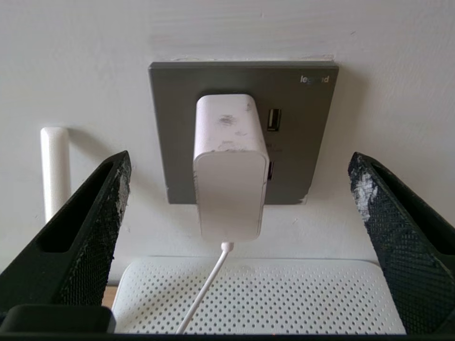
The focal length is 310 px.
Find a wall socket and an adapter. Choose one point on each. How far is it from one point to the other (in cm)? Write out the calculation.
Wall socket: at (313, 137), depth ≈ 16.3 cm
Adapter: at (229, 167), depth ≈ 12.1 cm
Difference across the image ≈ 5.0 cm
Depth difference = 16.3 − 12.1 = 4.2 cm
Total distance = √(difference across the image² + depth difference²) = √(5.0² + 4.2²) = 6.5 cm
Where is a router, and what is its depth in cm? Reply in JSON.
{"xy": [262, 293], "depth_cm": 23.0}
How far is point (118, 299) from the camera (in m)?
0.230
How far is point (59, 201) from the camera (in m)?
0.178
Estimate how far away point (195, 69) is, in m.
0.143
